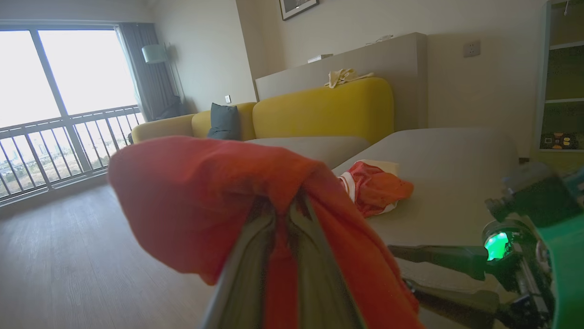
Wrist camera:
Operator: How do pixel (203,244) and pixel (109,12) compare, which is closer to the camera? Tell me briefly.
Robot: That would be pixel (203,244).
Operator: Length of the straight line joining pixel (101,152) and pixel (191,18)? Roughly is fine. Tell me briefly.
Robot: About 2.1 m.
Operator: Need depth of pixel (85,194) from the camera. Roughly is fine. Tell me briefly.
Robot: Close to 2.6 m.
